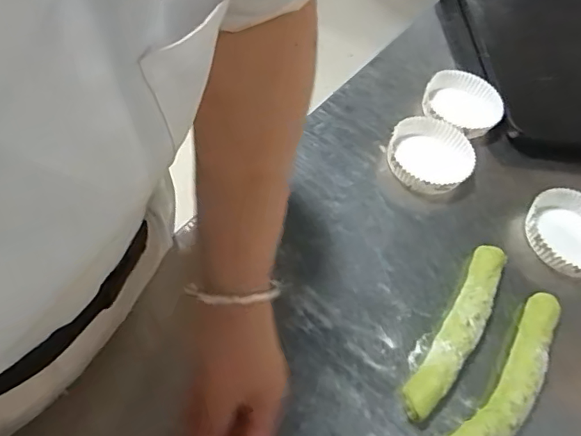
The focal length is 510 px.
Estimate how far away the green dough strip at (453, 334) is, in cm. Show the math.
Endpoints: (501, 249), (411, 421)
Actual size ~ 18.4 cm
Size in pixels = sqrt((501 - 411)**2 + (421 - 249)**2) = 194 px
Depth = focal length * actual size / size in pixels = 510 * 18.4 / 194 = 48.4 cm
